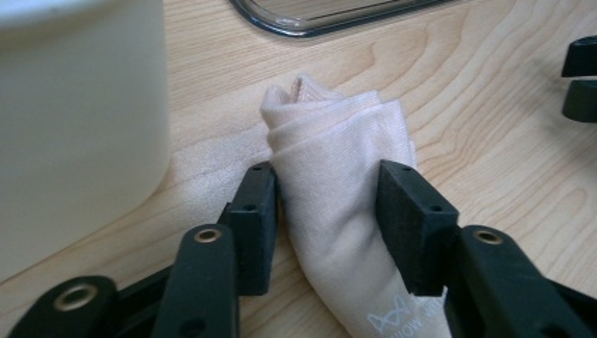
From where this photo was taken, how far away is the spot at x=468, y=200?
13.8 cm

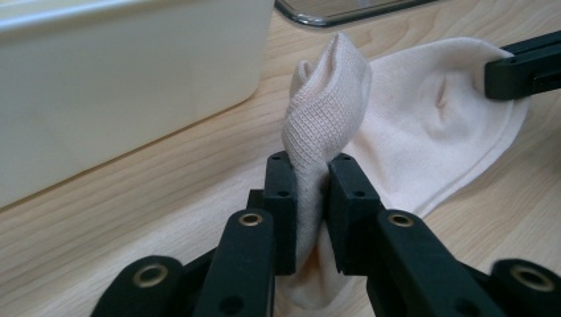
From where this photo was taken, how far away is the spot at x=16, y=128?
9.6 cm

